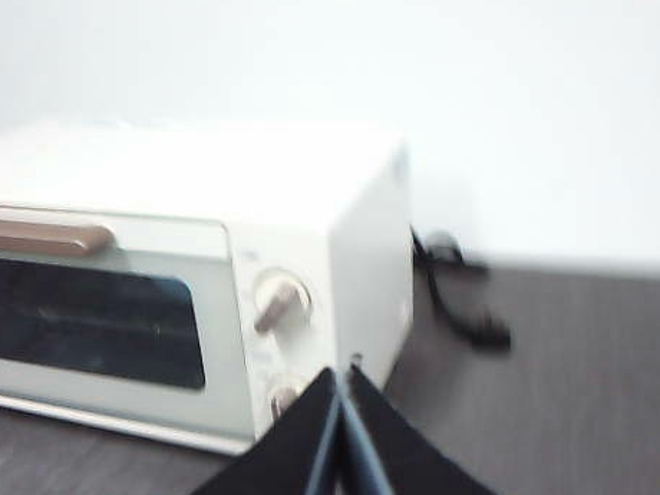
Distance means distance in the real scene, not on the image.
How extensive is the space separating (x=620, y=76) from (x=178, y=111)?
1.672 ft

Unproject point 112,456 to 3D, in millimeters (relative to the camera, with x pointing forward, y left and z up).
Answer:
(499, 166, -161)

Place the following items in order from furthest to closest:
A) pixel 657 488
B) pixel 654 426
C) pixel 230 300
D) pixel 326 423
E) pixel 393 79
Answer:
pixel 393 79 → pixel 654 426 → pixel 657 488 → pixel 230 300 → pixel 326 423

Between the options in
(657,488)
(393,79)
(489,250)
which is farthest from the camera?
(489,250)

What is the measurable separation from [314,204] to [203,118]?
46.3 cm

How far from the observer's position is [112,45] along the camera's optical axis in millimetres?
802

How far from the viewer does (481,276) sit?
73.8cm

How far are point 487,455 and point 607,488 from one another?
8.3cm

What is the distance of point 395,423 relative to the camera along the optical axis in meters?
0.103

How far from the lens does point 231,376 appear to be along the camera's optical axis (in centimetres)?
43.3

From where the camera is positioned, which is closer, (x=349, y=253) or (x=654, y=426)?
(x=349, y=253)

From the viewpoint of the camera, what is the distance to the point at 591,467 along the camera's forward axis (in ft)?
1.498

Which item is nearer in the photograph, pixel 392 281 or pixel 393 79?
pixel 392 281

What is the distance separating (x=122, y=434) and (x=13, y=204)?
20.3cm

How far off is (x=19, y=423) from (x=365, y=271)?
32.6 centimetres

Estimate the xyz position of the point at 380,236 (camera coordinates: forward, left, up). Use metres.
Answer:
(0.474, -0.037, 0.008)

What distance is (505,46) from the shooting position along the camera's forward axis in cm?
67.7

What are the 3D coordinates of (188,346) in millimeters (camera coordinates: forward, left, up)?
(438, 95, -67)

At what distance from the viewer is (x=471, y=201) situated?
2.477 feet

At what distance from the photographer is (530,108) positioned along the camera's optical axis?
0.694 meters

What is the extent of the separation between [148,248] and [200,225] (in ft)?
0.142

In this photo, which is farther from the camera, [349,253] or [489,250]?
[489,250]

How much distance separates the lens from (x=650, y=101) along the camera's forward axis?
0.659 m
